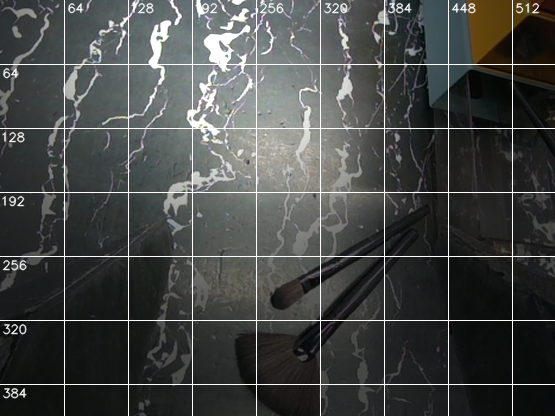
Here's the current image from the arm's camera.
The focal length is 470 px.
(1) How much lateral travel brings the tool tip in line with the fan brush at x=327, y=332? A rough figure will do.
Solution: right: 0.02 metres
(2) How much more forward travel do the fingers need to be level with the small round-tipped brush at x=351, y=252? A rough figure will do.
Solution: 0.12 metres
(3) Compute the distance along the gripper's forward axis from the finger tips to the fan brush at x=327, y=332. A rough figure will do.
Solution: 0.06 metres
